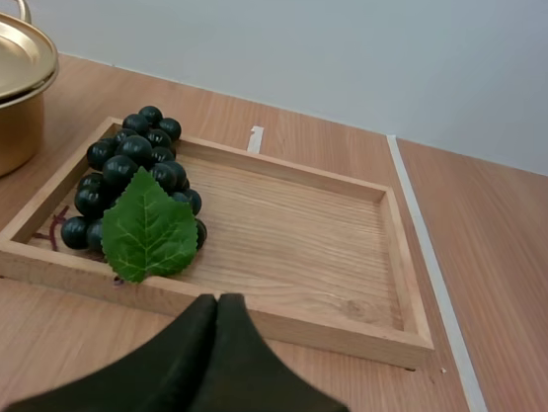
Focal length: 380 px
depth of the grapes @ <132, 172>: 0.222 m
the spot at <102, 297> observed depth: 0.223 m
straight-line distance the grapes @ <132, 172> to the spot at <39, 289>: 0.088 m
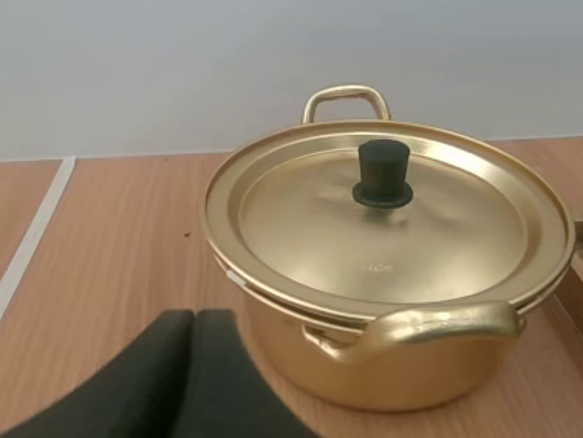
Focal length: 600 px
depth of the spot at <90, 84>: 0.454 m
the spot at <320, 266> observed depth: 0.249 m
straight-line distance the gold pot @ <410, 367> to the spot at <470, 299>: 0.036 m
